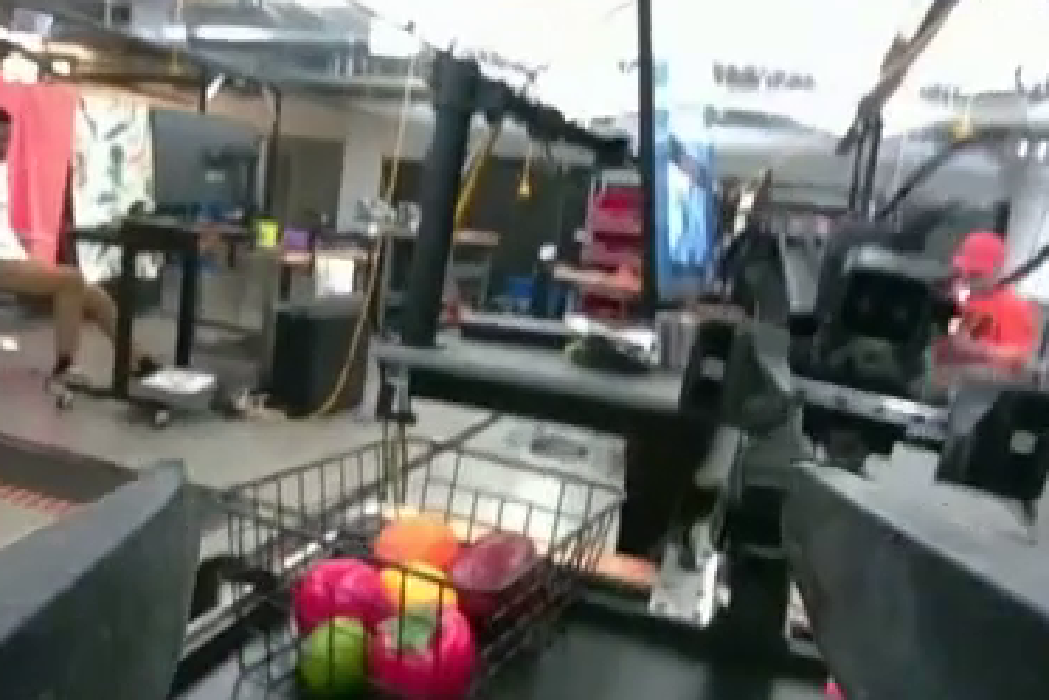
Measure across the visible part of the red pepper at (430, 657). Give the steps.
True size ≈ 7.0 cm
Edges: (369, 657), (476, 657)
Size in the image = 476 - 369 = 107 px
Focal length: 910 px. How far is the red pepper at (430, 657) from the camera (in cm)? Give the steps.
Depth = focal length · true size / size in the image = 910 · 7.0 / 107 = 59.5 cm
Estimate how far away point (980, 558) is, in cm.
7.8
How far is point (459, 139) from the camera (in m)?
1.21
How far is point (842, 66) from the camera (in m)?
4.80
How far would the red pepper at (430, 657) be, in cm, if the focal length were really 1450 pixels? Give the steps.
Depth = focal length · true size / size in the image = 1450 · 7.0 / 107 = 94.9 cm
